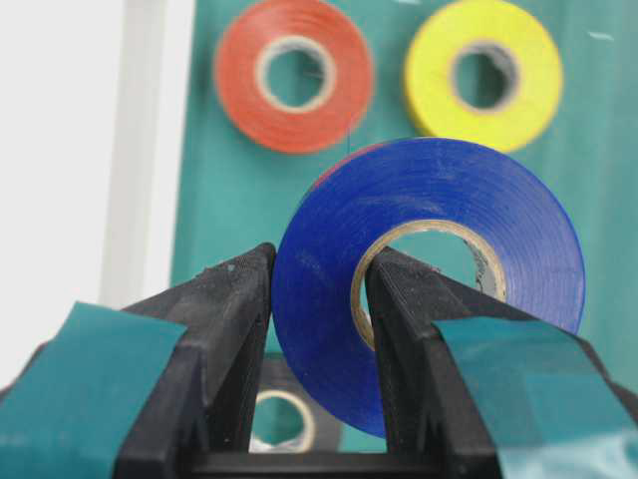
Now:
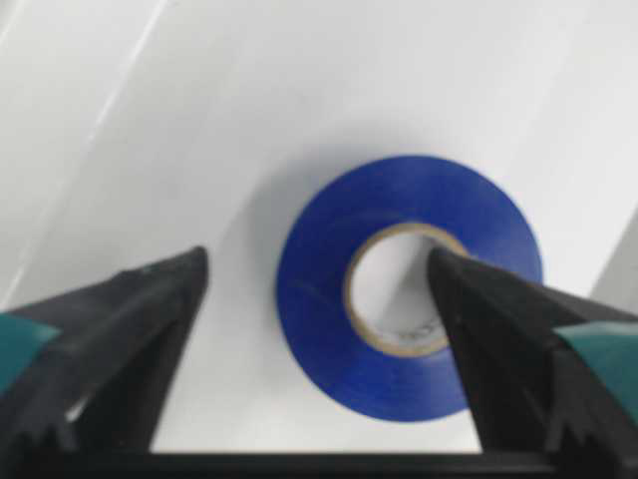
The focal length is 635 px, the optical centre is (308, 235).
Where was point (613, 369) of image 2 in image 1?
on the gripper
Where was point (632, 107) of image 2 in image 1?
[81, 74]
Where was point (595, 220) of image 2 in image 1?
[89, 144]
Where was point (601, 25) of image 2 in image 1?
[43, 38]
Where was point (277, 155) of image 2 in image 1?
out of view
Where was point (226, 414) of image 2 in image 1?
out of view
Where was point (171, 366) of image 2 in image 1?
on the gripper
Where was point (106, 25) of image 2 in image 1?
out of view
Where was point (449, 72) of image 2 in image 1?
out of view
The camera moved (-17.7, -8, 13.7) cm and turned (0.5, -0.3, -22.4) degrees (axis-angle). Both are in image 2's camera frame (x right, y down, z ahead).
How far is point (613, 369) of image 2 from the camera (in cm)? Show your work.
In image 1: it moves with the camera, so can't triangulate
Depth by eye ≈ 9.1 cm
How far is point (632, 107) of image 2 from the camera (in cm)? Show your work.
In image 1: (81, 74)
Lens distortion: small
Corrected for the turn = (81, 74) rotated by (-0.5, 0.3, 22.4) degrees = (162, 7)
Shift in x = 162 - 632 = -470 px
Pixels from centre = 162 - 308 = -146 px
Depth = (focal length * move right - pixels from centre * move ahead) / shift = (635 * (-17.7) - (-146) * 13.7) / (-470) = (-11239.5 - (-2000.2)) / (-470) = -9239.3 / (-470) = 19.7 cm
